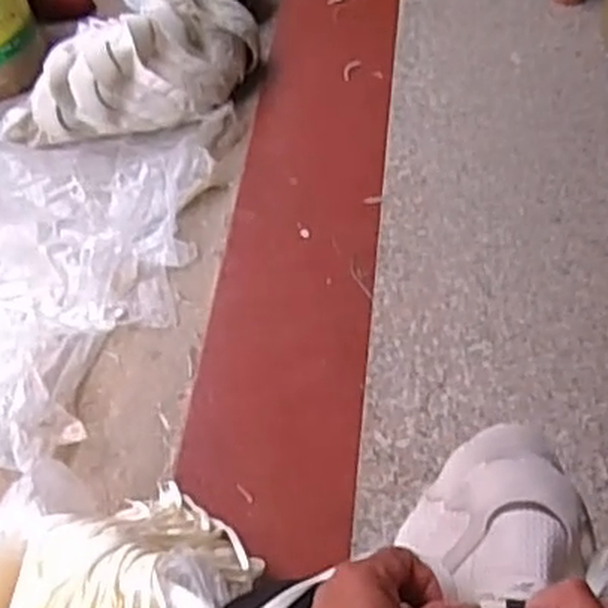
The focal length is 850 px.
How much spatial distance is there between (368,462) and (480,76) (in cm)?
74.3

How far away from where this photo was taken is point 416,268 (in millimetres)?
1181

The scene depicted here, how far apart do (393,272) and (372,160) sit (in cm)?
23.4

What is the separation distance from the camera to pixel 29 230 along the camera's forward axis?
1.23 m

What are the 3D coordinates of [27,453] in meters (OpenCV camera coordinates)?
(-0.320, 0.176, 1.001)

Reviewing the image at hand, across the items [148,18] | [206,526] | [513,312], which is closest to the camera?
[206,526]

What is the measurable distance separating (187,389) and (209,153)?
0.43 m

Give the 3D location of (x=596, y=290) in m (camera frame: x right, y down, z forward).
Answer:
(0.407, -0.018, 1.152)

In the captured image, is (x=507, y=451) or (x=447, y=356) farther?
(x=447, y=356)

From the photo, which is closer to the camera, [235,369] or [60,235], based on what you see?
[235,369]

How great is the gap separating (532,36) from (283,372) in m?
0.83

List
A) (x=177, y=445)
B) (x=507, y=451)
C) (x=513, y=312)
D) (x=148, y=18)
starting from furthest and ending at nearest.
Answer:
(x=148, y=18), (x=513, y=312), (x=177, y=445), (x=507, y=451)

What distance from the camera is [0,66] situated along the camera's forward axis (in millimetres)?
1453

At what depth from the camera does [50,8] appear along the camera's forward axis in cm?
164.9

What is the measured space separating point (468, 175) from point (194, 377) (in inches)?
20.57

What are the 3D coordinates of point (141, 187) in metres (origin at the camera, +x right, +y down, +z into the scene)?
(-0.238, -0.169, 1.297)

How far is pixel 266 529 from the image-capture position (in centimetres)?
94.6

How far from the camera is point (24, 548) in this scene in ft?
2.60

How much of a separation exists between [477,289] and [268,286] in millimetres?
287

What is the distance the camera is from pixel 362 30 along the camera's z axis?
151.1 cm

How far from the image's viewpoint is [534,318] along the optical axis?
1124mm

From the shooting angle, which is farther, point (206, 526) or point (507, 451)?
point (206, 526)

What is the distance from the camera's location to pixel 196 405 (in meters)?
1.05
